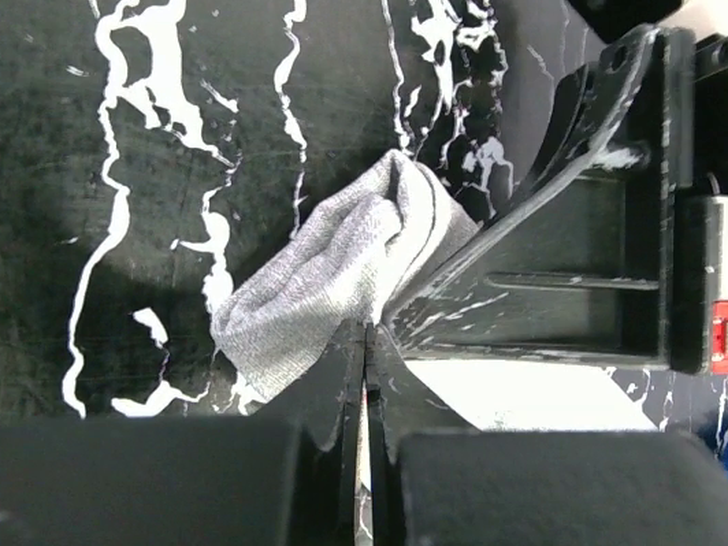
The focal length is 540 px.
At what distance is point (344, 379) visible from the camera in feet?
0.327

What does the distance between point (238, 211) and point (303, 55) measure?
51 mm

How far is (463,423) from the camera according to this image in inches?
3.09

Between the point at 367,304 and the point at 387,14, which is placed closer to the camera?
the point at 367,304

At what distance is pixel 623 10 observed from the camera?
0.193 m

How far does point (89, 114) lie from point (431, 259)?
0.099 metres

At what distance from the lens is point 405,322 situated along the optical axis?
0.152 meters

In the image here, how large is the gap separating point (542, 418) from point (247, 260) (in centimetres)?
13.8

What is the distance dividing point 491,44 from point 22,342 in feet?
0.613

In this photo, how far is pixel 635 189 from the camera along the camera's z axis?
158 mm

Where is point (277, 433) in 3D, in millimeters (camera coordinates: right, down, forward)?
(-6, 11, 36)

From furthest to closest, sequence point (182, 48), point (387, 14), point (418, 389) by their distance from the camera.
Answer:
point (387, 14) > point (182, 48) > point (418, 389)

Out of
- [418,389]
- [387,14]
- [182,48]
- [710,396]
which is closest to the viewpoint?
[418,389]

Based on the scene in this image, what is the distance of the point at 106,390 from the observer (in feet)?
0.439

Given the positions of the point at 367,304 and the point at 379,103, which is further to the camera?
the point at 379,103

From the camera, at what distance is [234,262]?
0.151 metres

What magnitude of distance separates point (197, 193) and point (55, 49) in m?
0.045

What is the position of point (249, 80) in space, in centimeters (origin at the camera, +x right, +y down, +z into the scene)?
(-3.2, -5.4, 14.9)

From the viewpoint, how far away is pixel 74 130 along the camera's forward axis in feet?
0.407

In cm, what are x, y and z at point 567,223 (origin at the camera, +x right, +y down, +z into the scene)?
(6.2, -1.5, 16.0)

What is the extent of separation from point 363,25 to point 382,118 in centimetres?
3.0

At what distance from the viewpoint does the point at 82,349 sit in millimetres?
130
